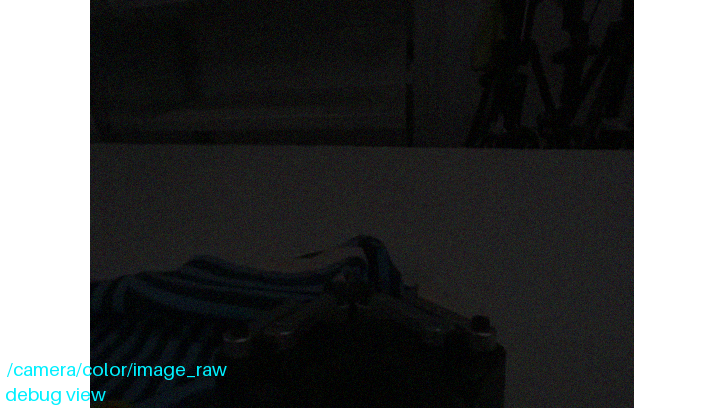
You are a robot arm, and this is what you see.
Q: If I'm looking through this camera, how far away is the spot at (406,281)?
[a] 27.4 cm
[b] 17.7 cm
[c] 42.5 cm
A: [a]
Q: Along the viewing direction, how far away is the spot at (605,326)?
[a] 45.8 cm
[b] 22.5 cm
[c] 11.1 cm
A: [b]
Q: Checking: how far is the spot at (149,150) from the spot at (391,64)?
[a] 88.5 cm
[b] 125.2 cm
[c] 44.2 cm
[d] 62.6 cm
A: [a]
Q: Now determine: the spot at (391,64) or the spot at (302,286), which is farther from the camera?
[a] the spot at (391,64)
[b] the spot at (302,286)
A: [a]
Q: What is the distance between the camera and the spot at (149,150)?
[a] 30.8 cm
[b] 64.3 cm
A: [b]
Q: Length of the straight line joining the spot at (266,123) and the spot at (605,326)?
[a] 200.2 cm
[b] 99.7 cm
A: [b]
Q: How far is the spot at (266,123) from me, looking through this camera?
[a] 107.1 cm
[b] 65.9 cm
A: [a]
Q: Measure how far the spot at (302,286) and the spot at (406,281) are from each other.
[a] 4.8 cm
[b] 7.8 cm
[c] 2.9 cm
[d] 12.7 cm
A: [b]
